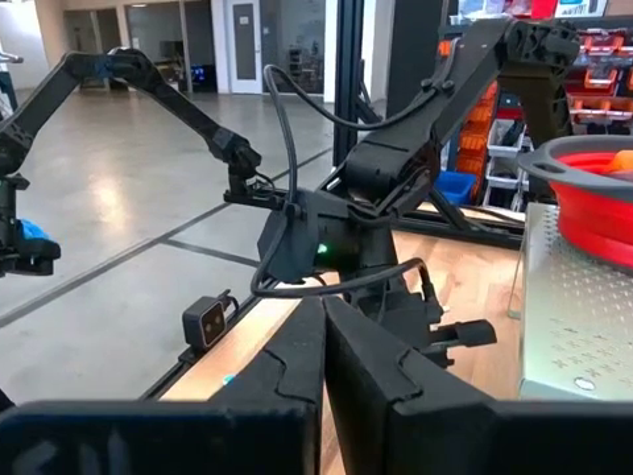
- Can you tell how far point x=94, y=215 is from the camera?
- It's roughly 3.01 m from the lens.
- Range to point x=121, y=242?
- Approximately 2.61 m.
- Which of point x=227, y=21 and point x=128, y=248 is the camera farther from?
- Point x=227, y=21 lies farther out.
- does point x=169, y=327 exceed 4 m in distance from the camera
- No
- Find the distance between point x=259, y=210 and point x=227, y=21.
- About 3.65 m, straight-line.
